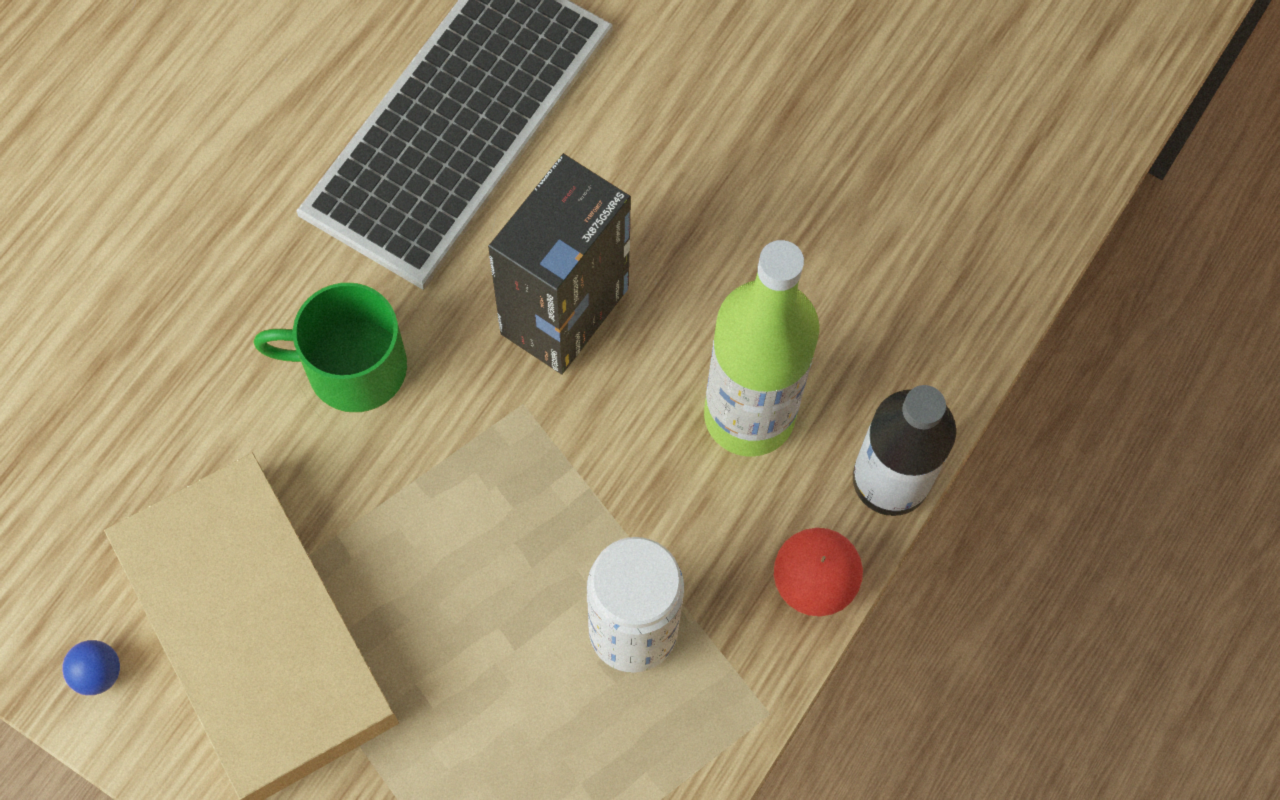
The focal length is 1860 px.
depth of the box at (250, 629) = 143 cm.
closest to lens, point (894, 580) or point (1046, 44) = Point (1046, 44).
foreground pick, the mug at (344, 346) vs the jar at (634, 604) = The jar.
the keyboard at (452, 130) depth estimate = 161 cm.
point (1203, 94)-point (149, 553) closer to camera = Point (149, 553).
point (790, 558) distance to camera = 144 cm.
